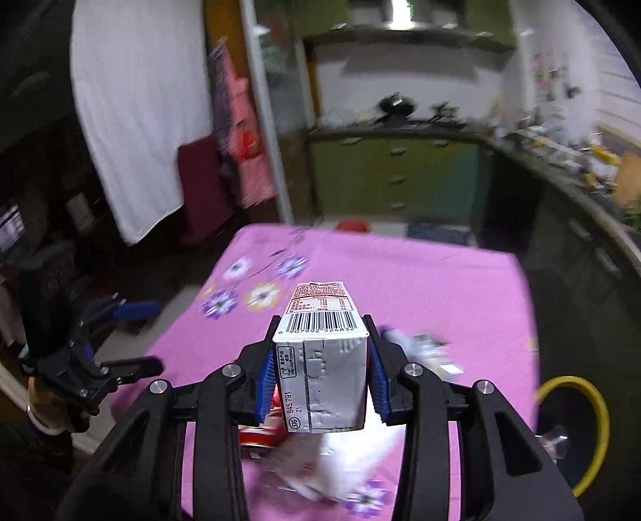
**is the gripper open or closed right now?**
closed around a small box

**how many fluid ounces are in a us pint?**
16 fluid ounces

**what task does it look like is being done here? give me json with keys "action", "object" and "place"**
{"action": "picking up or moving", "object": "small white box with a barcode", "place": "above a table with a pink cloth"}

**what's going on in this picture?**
a black gripper holds a small white box with a barcode above a table with a pink flowery cloth, in a kitchen with green cabinets and dark counters.

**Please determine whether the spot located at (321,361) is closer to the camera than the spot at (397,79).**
Yes

